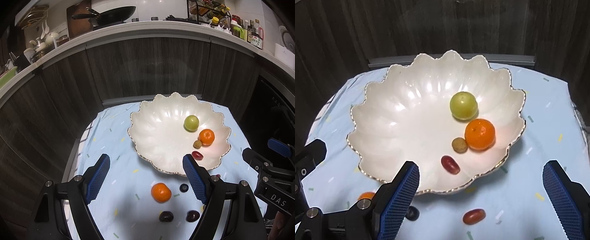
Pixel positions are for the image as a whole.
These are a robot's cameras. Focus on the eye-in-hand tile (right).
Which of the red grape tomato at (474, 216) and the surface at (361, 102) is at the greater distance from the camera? The surface at (361, 102).
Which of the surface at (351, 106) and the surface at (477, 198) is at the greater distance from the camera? The surface at (351, 106).
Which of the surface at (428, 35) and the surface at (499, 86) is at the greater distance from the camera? The surface at (428, 35).
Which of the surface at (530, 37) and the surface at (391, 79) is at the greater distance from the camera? The surface at (530, 37).
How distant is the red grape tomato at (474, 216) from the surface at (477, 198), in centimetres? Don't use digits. Three centimetres.
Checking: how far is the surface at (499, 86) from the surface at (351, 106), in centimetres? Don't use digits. Thirty-three centimetres.
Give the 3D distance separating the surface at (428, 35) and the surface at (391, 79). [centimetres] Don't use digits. Twenty-six centimetres.
